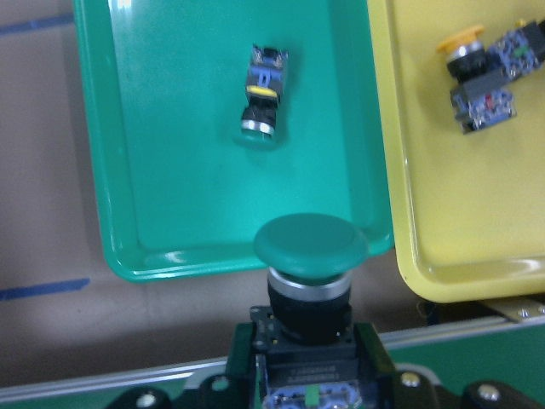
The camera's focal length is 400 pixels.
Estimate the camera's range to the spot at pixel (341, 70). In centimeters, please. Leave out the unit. 34.6
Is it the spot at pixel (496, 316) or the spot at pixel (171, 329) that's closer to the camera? spot at pixel (496, 316)
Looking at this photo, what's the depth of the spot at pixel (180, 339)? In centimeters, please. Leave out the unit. 35.8
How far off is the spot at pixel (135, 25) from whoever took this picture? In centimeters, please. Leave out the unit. 35.3
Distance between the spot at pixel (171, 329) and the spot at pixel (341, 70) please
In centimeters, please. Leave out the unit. 27.6
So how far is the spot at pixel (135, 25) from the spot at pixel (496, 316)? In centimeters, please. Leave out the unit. 38.4
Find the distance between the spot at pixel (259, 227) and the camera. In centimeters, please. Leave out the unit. 35.2
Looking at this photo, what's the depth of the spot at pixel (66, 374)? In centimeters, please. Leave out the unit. 36.4
